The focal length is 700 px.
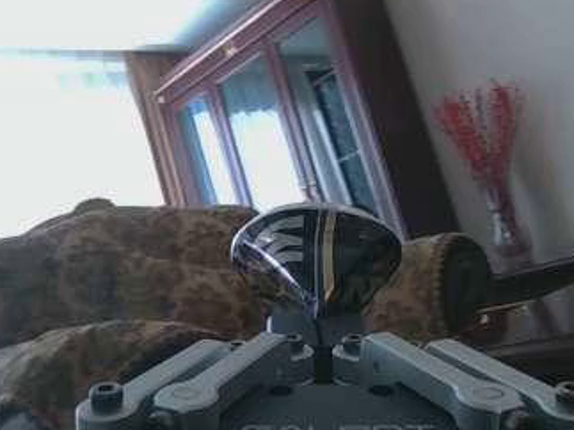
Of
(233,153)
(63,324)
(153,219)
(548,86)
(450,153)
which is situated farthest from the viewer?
(233,153)

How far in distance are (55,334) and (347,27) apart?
2.32 metres

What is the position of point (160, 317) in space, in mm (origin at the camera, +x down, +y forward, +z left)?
(245, 1695, 304)

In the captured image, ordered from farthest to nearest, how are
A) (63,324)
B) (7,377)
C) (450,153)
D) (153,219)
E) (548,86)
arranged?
(450,153) > (548,86) > (153,219) > (63,324) > (7,377)

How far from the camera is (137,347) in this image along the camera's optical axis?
41.90 inches

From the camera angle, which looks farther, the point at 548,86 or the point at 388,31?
the point at 388,31

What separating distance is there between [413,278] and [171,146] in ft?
9.03

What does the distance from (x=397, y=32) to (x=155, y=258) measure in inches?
79.39

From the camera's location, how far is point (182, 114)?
13.366 feet

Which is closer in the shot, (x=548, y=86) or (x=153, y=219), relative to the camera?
(x=153, y=219)

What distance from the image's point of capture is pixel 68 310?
164.9cm

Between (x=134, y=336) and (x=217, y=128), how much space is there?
2751 millimetres

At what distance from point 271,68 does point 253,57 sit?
0.19 meters

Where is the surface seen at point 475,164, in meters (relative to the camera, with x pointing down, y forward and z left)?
(-0.213, 2.901, -0.785)

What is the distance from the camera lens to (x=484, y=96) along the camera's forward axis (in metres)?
3.01

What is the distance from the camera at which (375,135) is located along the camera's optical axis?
9.915 ft

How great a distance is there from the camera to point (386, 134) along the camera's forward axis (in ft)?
10.06

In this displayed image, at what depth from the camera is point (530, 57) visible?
9.371 feet

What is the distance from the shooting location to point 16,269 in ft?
5.34

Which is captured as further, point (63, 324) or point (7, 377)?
point (63, 324)

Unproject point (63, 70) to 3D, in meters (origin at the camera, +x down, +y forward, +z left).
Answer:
(-0.837, 3.944, 1.292)

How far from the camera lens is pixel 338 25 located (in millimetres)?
3070

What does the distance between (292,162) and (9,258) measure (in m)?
1.95
